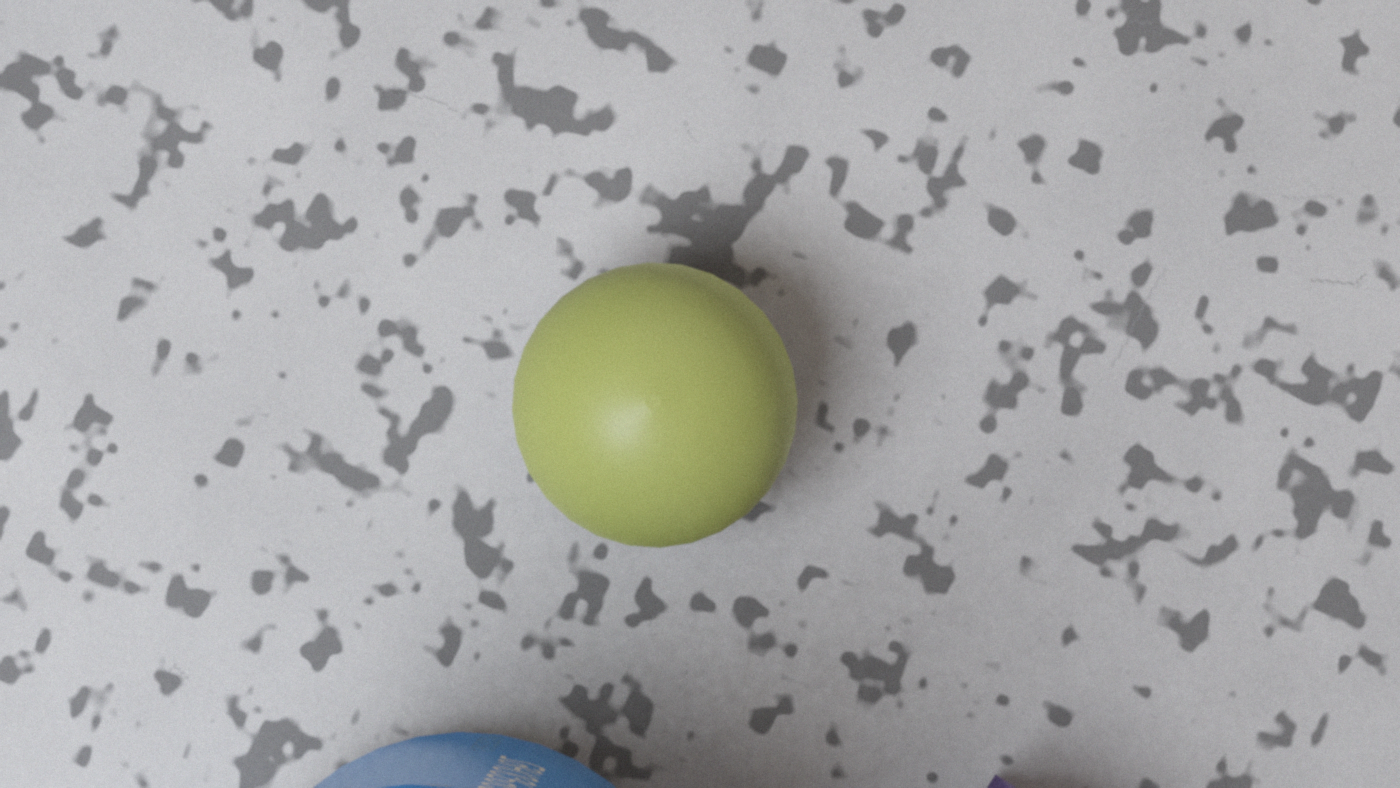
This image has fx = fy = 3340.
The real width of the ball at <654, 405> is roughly 4 centimetres.
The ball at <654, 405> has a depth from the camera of 47 centimetres.
